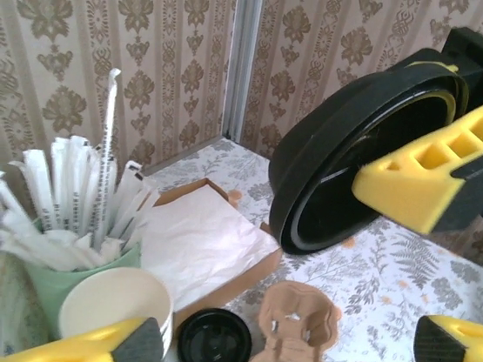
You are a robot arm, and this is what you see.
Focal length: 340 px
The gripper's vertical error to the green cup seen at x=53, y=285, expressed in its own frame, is 12.7cm down.
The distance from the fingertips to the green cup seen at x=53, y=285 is 30.4cm.
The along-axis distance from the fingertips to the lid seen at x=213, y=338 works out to 24.4cm.
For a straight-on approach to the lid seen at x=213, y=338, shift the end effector 8.9cm to the left and 26.3cm down.
